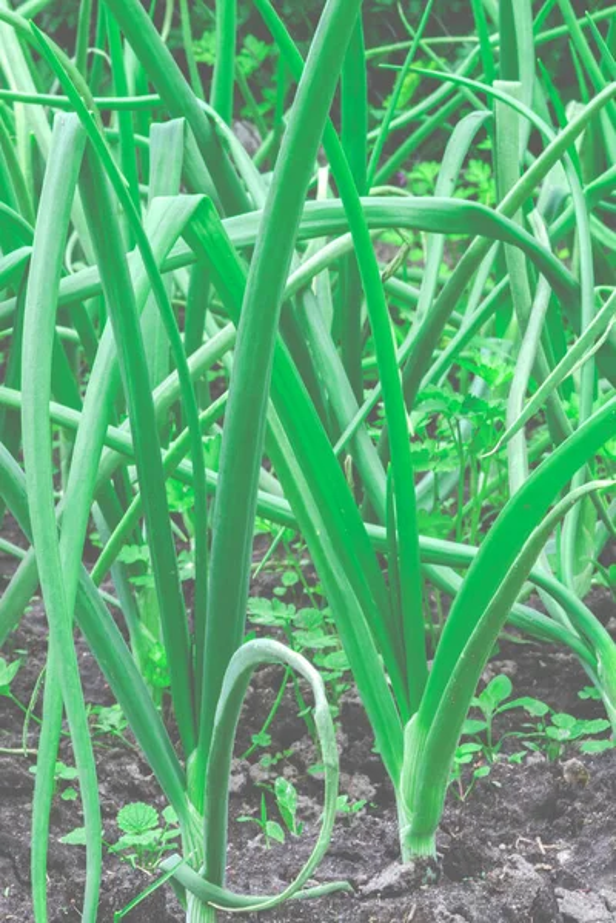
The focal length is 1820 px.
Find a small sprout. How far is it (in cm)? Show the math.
Pixel: (145, 834)
Edges: (131, 865), (154, 808)
Apparent size = √((154 - 131)² + (865 - 808)²) = 61 px
True size ≈ 3.0 cm
Distance = focal length × true size / apparent size = 1820 × 3.0 / 61 = 89.5 cm
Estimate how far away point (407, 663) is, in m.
0.884
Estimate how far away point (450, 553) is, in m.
0.932
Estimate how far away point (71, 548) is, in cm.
76.1
